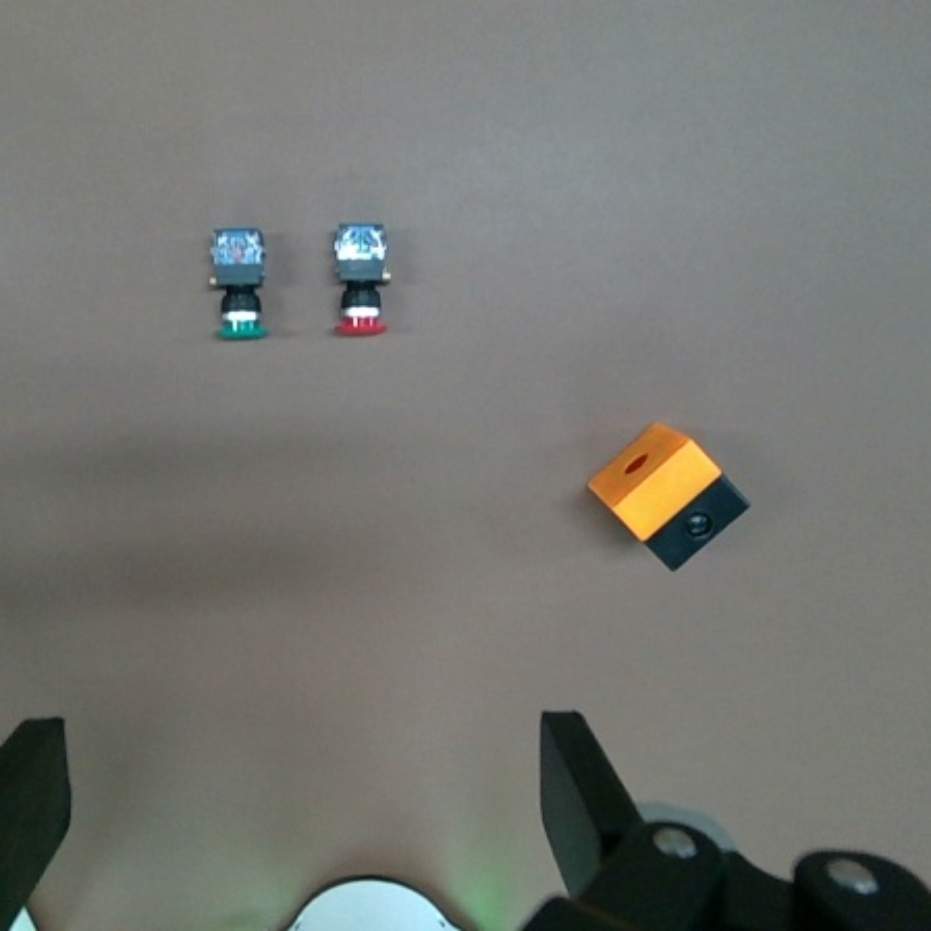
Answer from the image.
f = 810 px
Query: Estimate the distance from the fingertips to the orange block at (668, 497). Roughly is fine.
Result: approx. 45 centimetres
